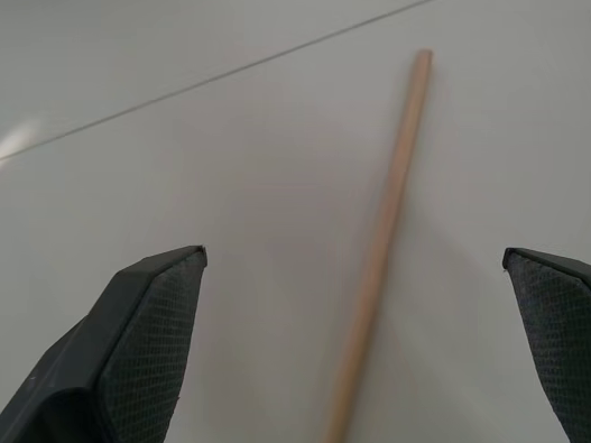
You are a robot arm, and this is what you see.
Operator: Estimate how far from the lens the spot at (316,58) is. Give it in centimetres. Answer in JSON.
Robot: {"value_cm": 20.7}
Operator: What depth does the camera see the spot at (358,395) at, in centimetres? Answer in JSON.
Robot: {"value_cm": 12.9}
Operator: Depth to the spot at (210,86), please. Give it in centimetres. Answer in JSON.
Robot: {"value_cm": 20.9}
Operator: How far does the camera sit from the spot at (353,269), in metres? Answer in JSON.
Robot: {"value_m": 0.151}
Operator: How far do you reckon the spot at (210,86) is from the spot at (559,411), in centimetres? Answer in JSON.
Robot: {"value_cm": 18.5}
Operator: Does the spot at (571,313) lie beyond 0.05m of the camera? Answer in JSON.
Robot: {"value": true}
